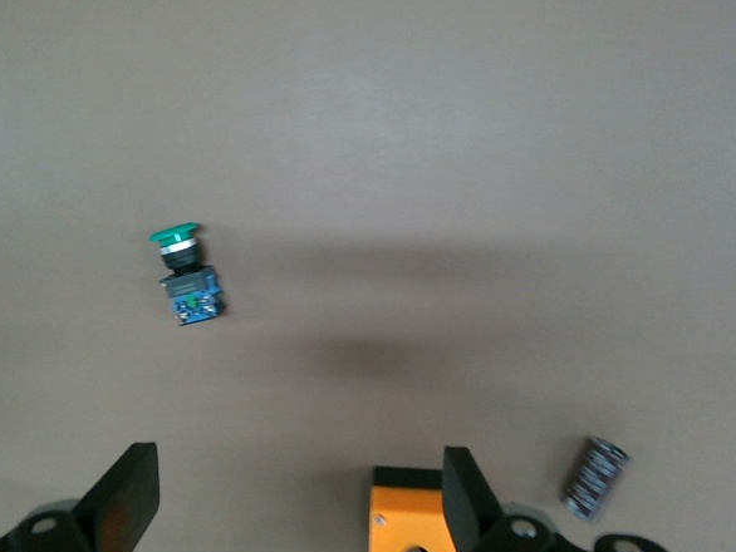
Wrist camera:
Is more or less of the button @ (186,277) found on the photo's right half than on its left half?

less

Which side of the cube @ (413,532), right or left from the camera's view, can a gripper come in from sideways with no risk of bumping the button @ (186,277)?

right

Cutting away the image from the top down, is the cube @ (413,532) gone before the button @ (186,277)?

no

